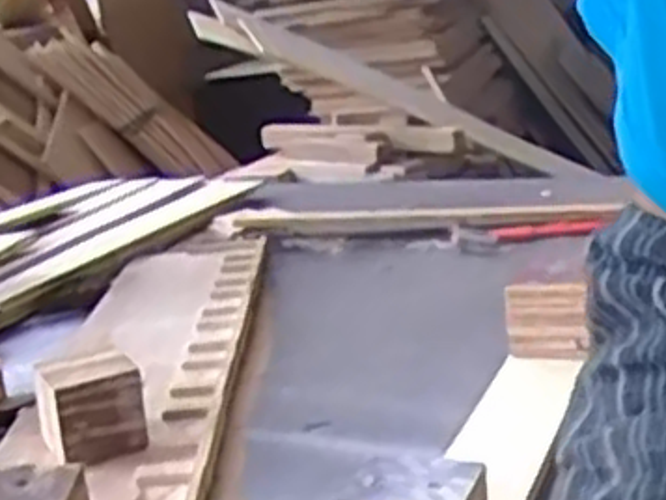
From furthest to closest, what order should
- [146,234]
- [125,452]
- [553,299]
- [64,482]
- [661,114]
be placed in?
[146,234] > [553,299] > [125,452] > [64,482] > [661,114]

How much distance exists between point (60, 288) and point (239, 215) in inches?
18.10

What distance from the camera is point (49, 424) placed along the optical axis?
1.01 m

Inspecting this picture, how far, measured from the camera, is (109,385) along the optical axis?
1002mm

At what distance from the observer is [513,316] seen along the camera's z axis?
1139 mm

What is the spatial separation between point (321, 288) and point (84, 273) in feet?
1.30

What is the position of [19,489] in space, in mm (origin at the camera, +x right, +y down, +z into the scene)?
(-220, 168, 782)

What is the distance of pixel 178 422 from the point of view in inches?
43.12

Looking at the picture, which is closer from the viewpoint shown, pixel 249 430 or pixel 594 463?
pixel 594 463

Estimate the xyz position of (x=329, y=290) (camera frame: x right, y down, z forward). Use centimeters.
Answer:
(-0.5, 5.7, 160.7)

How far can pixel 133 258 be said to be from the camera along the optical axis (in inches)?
72.90

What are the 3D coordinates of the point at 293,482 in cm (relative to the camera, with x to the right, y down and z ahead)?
(-3.3, 19.4, 94.2)

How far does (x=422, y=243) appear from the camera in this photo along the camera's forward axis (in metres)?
1.78

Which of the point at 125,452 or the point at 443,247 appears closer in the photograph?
the point at 125,452

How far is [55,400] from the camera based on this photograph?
3.243 feet

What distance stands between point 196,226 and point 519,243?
0.61 m

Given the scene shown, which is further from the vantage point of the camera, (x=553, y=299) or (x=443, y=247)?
(x=443, y=247)

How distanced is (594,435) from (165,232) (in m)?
1.61

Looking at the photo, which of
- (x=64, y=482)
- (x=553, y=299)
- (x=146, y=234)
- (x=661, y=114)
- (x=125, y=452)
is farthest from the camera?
(x=146, y=234)

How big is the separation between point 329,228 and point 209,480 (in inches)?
38.84

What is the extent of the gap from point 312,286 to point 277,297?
77 millimetres

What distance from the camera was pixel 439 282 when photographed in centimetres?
163.5

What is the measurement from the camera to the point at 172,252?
1.89 m
